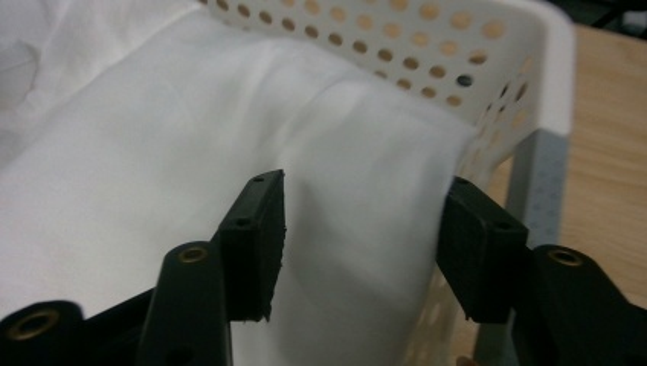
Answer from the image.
the surface at (417,63) range from camera = 7in
estimated depth of the surface at (484,87) = 7in
the basket wall seen at (550,52) observed depth = 5in
nearer to lens (the surface at (617,107) / the surface at (200,304)) = the surface at (200,304)
viewer distance to the surface at (63,241) = 7in
the surface at (612,131) depth value = 8in
real distance the surface at (60,78) to the basket wall seen at (550,52) = 11in
